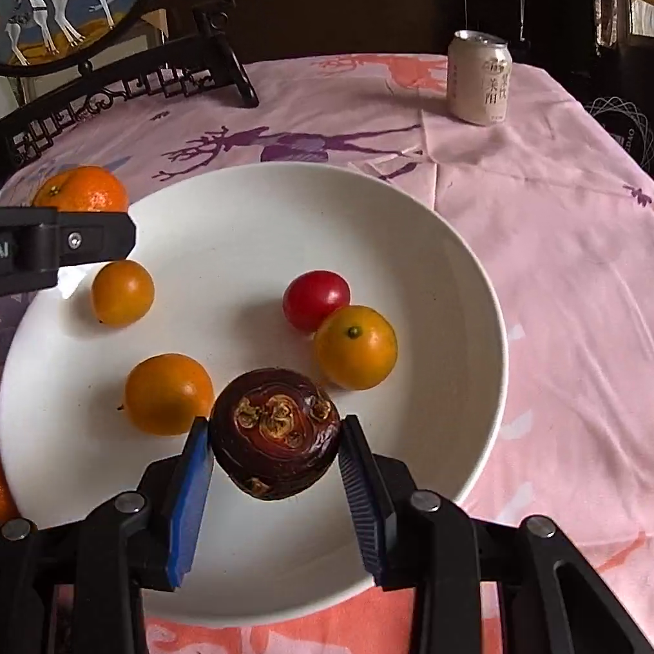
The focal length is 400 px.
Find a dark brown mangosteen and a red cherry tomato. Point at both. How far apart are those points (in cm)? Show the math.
Dark brown mangosteen: at (275, 439), depth ≈ 10.7 cm
Red cherry tomato: at (315, 298), depth ≈ 18.2 cm
Gap across the image ≈ 4.8 cm
Depth gap = 18.2 − 10.7 = 7.5 cm
Straight-line distance = √(gap across the image² + depth gap²) = √(4.8² + 7.5²) = 8.9 cm
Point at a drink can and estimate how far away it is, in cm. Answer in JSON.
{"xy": [479, 75], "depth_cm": 27.6}
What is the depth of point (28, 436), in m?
0.168
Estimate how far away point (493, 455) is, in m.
0.148
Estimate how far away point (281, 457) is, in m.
0.106
